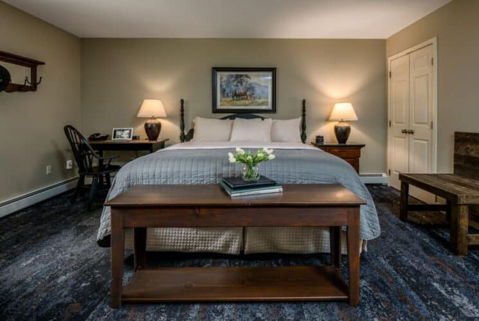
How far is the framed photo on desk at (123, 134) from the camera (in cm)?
449.6
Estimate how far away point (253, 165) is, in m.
1.820
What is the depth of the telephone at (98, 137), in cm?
440.2
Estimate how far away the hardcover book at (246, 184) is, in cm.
170.9
